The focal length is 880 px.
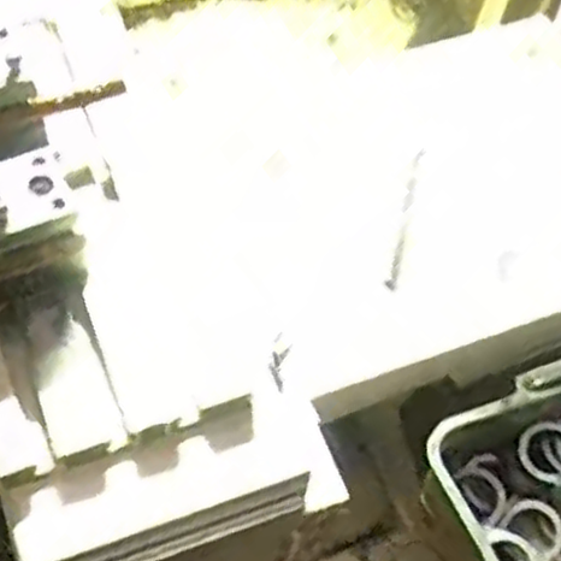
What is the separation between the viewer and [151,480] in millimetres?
591

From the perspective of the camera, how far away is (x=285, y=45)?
3.929 feet

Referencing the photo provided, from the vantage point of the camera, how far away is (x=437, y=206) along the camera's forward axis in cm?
114.5

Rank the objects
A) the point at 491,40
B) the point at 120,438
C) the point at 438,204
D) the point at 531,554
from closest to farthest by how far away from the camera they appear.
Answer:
the point at 120,438
the point at 531,554
the point at 491,40
the point at 438,204

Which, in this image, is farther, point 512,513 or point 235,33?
point 235,33

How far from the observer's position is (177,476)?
593 millimetres

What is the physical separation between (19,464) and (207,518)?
130mm

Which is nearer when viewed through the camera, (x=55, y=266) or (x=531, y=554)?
(x=55, y=266)

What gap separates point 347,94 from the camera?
1.18 metres

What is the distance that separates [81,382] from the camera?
23.74 inches

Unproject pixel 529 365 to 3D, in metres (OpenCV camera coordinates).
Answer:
(0.209, 0.072, 0.742)

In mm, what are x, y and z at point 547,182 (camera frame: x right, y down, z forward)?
(290, -106, 973)

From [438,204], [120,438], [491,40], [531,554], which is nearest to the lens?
[120,438]

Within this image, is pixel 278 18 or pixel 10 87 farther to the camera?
pixel 278 18

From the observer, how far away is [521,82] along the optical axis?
0.91 metres

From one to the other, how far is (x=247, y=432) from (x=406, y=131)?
62.0 cm

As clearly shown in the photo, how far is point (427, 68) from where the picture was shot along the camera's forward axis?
1.04 meters

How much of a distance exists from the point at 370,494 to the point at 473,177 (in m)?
0.40

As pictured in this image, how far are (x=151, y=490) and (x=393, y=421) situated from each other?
1.314 feet

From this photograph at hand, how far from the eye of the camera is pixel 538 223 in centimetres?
101.8

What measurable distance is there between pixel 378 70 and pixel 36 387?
70.0 cm

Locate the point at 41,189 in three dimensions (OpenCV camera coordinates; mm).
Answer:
(-160, -61, 590)
